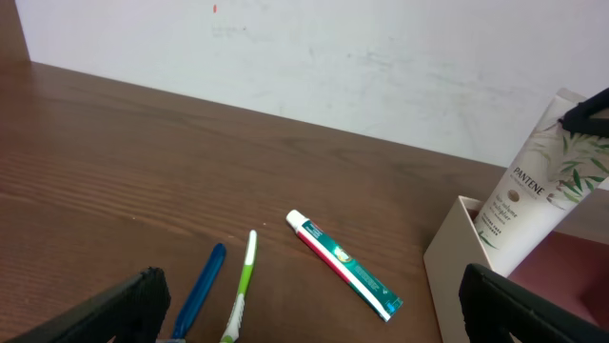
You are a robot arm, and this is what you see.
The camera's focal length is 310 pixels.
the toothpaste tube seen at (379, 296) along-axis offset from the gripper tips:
13.6cm.
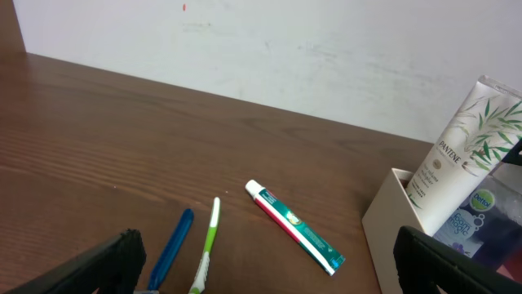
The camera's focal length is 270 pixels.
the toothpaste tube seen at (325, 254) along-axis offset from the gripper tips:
13.6cm.
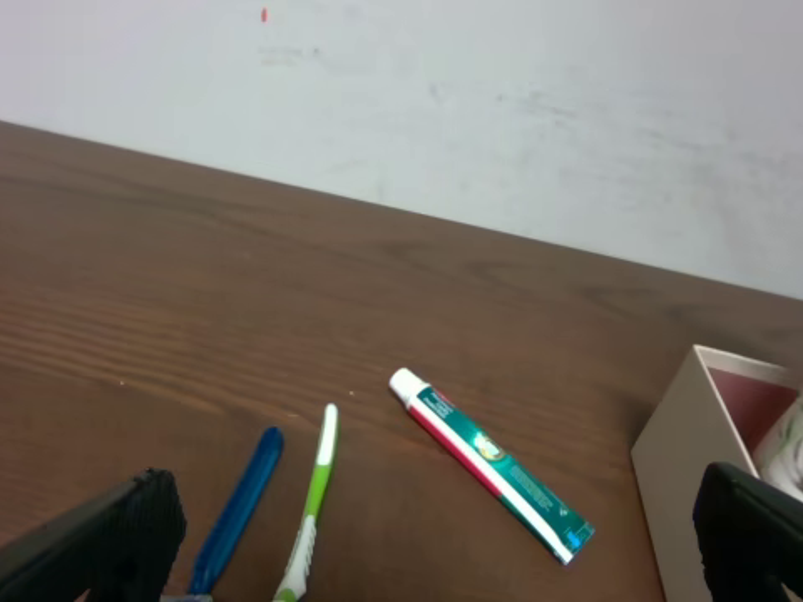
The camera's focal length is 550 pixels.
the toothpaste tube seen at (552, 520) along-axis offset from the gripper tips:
13.6cm.
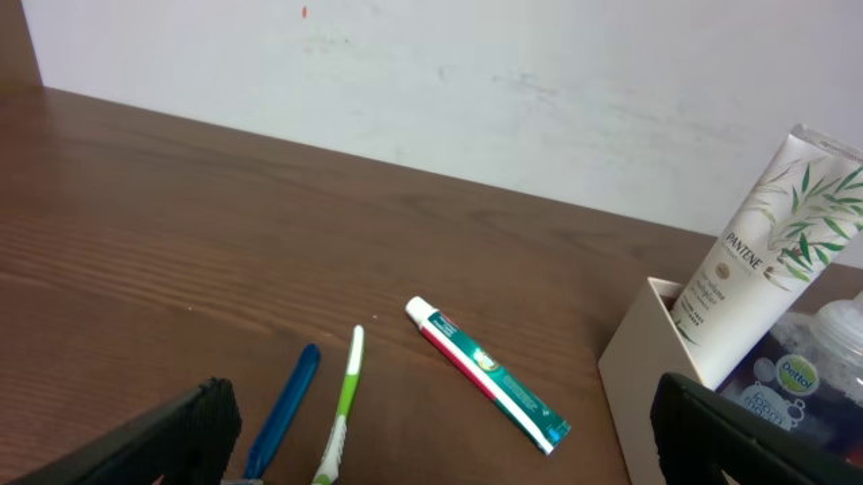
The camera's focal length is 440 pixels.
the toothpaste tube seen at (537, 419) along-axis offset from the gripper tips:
13.6cm.
